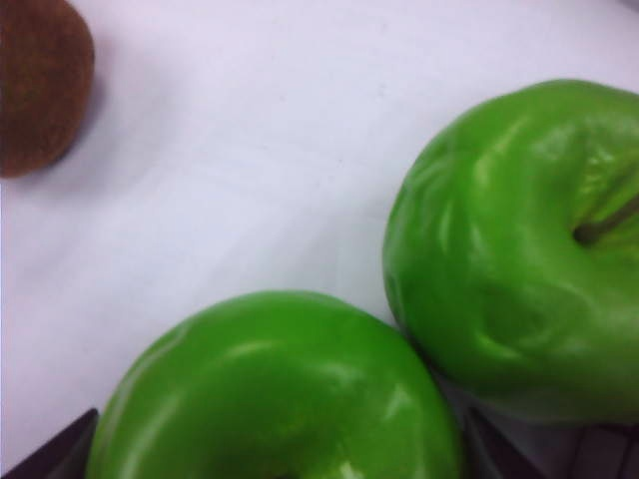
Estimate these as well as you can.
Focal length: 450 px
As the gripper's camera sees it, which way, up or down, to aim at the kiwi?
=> Up.
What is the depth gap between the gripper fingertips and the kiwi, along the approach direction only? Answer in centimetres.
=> 9.0 centimetres.
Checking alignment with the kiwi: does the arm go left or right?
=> Left.
